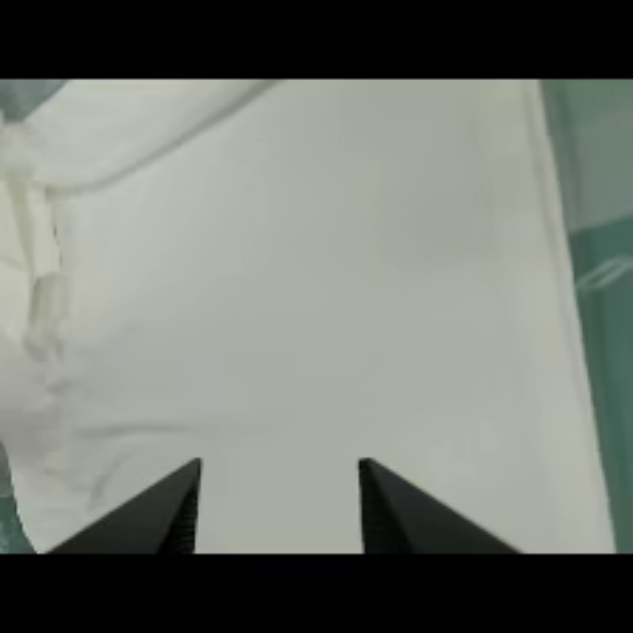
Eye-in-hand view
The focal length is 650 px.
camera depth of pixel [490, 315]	271mm
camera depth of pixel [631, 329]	231mm
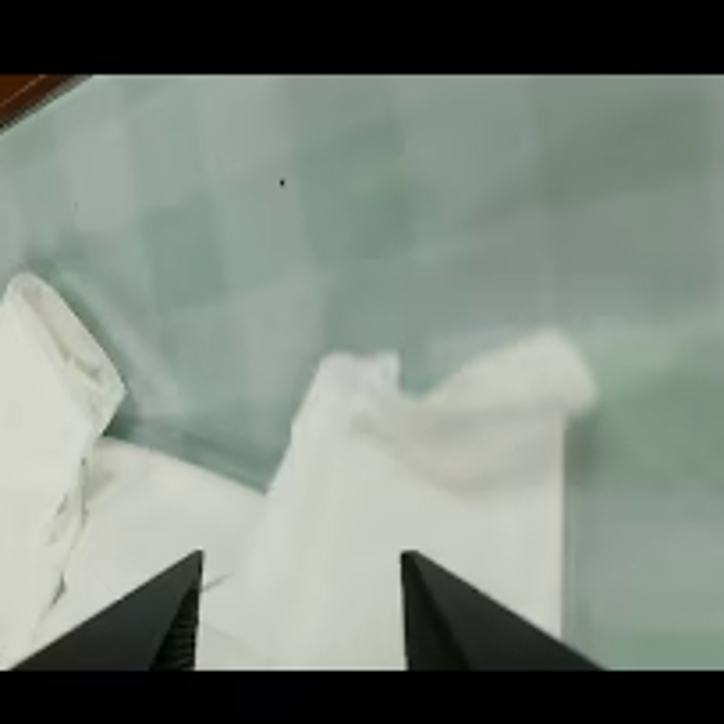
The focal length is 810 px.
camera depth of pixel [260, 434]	306mm
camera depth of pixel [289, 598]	310mm
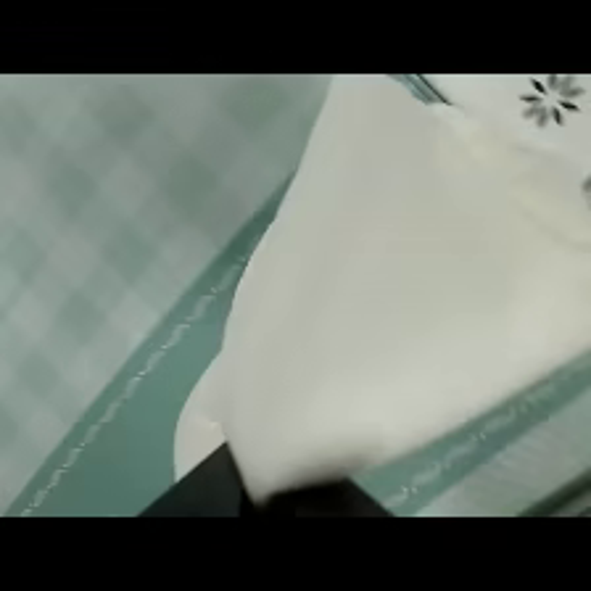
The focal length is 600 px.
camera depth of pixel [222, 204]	485mm
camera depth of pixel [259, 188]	472mm
